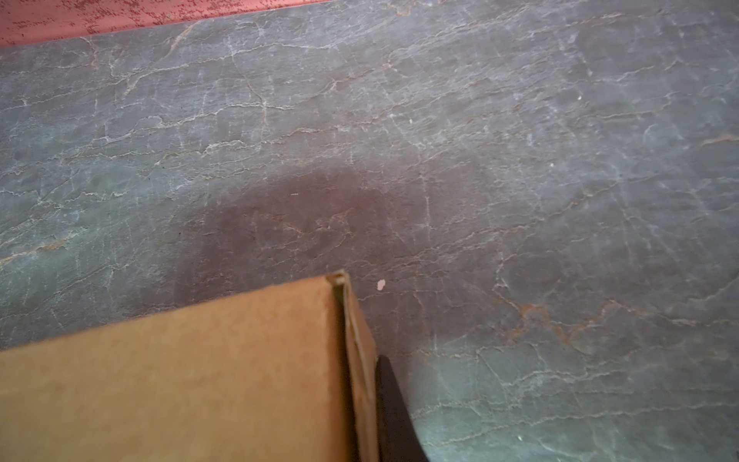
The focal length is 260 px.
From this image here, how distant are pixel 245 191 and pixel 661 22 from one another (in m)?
0.375

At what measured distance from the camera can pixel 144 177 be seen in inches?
9.51

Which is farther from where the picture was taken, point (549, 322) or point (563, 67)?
point (563, 67)

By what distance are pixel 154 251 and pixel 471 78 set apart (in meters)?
0.303

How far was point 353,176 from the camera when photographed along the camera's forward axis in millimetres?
212

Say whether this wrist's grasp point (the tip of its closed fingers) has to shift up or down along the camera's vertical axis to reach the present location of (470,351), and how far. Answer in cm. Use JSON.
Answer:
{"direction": "down", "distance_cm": 2.5}

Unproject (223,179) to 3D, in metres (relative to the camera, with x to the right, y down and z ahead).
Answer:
(-0.125, -0.037, 0.229)

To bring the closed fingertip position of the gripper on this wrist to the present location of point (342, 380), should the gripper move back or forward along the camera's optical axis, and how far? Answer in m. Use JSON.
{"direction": "back", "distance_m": 0.029}

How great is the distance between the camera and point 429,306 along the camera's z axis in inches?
6.87

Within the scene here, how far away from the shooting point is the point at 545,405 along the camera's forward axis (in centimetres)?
15.0

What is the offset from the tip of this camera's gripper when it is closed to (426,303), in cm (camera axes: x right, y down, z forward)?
(4.2, 0.0, 8.1)

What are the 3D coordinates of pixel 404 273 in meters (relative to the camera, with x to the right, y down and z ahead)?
(0.028, 0.033, 0.183)

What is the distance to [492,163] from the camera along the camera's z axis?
19.9 centimetres

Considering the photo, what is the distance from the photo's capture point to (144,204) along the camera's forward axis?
0.762 feet

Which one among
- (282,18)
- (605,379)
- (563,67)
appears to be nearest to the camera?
(605,379)

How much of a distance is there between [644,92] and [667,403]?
20.2 cm

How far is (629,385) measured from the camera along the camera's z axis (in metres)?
0.147

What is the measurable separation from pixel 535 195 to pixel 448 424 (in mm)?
154

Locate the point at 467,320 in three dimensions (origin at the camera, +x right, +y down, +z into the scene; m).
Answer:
(0.066, 0.059, 0.169)

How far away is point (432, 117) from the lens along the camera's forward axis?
0.219 metres

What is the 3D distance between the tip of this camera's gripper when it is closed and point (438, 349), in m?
0.090

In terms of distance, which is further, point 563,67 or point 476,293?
point 563,67

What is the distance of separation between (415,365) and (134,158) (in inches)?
12.00

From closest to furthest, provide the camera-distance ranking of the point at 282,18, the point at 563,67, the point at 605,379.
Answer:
the point at 605,379 < the point at 563,67 < the point at 282,18

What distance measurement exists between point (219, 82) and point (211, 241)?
0.161m

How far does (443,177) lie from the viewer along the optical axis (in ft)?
0.660

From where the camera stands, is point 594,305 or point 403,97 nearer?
point 594,305
